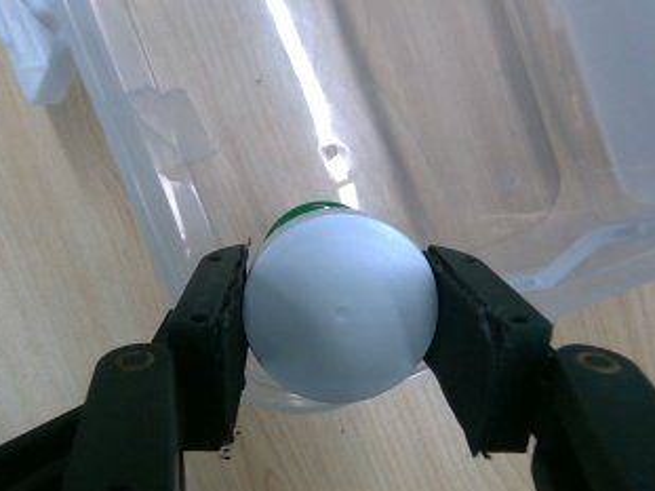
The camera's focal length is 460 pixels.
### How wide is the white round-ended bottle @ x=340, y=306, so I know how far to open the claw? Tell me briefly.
Roughly 3.8 cm.

